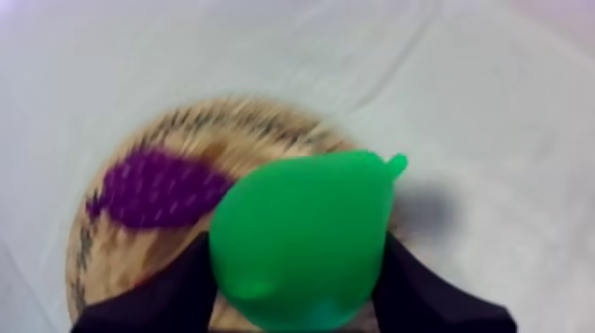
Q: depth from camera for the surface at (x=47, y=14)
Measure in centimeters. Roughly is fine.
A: 45 cm
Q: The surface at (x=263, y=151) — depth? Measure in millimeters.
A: 308 mm
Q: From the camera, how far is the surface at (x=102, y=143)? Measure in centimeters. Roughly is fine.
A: 33 cm
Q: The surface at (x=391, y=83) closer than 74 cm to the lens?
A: yes
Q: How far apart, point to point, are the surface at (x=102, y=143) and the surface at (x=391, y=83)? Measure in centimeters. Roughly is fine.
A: 32 cm
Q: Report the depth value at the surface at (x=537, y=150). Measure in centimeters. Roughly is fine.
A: 30 cm
